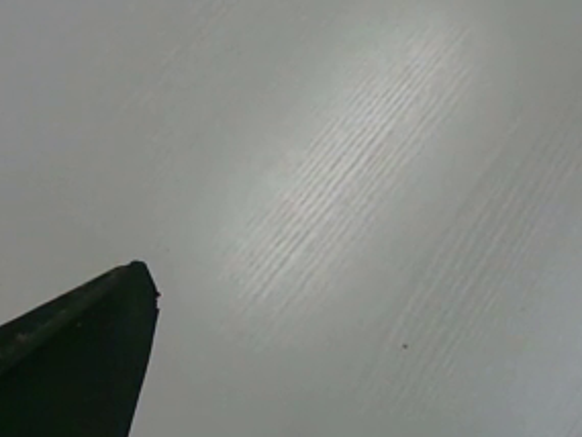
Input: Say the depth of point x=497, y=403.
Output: 0.411 m, roughly.
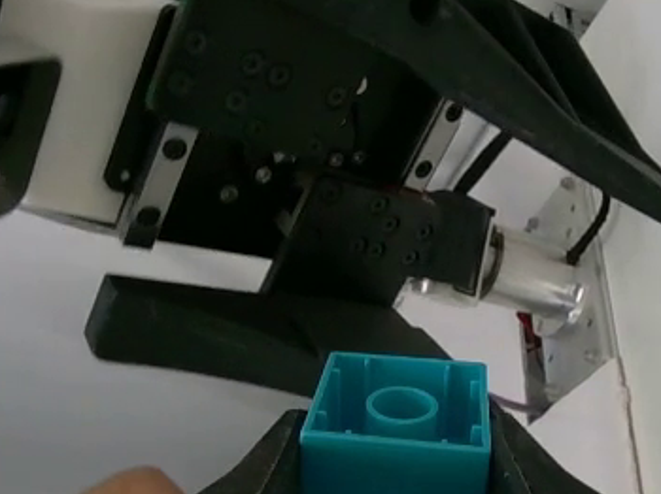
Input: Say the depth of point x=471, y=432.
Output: 0.126 m, roughly.
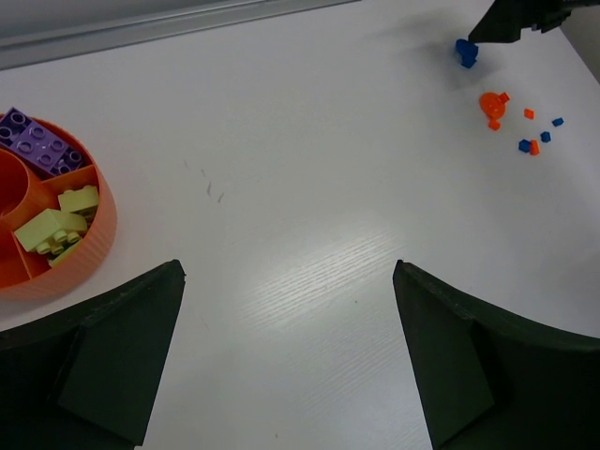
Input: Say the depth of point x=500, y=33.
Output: 0.503 m, roughly.
